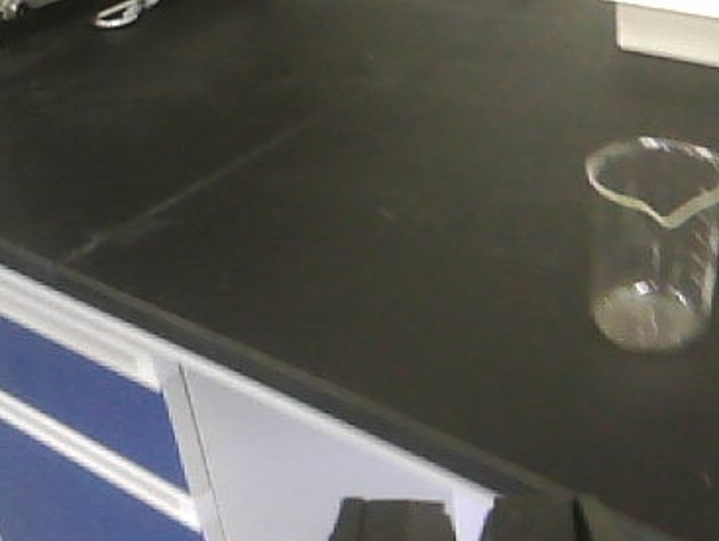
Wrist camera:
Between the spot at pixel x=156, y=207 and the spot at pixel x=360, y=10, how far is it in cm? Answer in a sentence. The direct distance between the spot at pixel x=360, y=10 and the spot at pixel x=156, y=207 works out to 42.6cm.
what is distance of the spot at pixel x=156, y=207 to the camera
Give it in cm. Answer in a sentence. Measured from the camera, the spot at pixel x=156, y=207 is 74.5cm away.
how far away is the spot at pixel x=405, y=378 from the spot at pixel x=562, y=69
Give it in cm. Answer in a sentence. Measured point to point, the spot at pixel x=562, y=69 and the spot at pixel x=405, y=378 are 45.1cm apart.
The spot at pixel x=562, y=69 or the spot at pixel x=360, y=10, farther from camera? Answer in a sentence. Between the spot at pixel x=562, y=69 and the spot at pixel x=360, y=10, the one lying at greater depth is the spot at pixel x=360, y=10.
